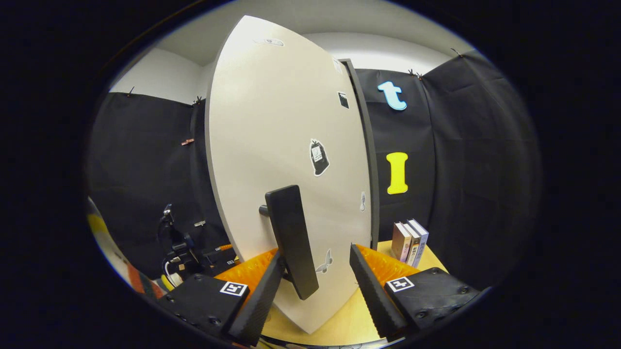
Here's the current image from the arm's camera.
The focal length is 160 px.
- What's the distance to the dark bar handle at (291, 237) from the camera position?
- 4.9 in
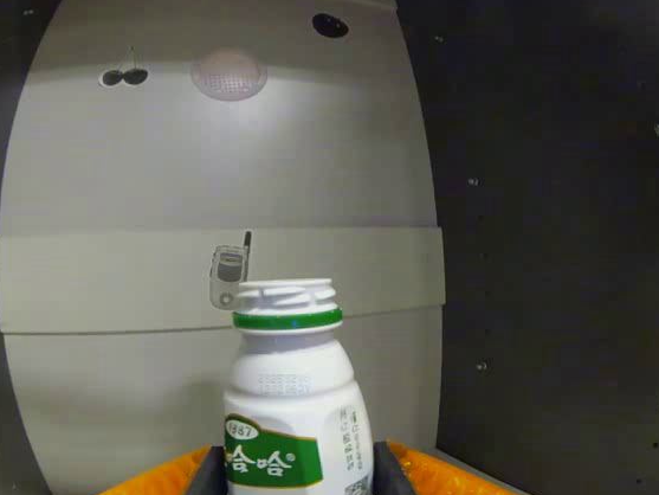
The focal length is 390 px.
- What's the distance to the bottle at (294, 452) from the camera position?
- 3.9 in
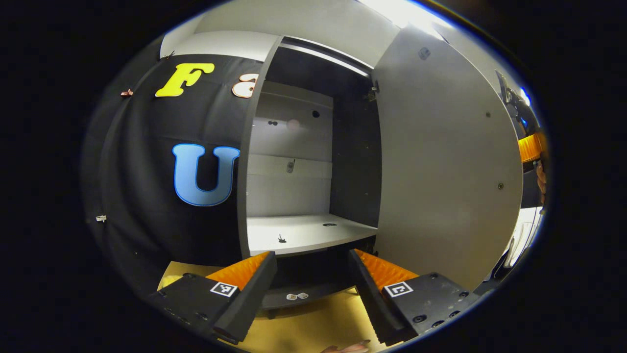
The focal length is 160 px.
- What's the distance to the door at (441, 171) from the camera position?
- 10.1 in
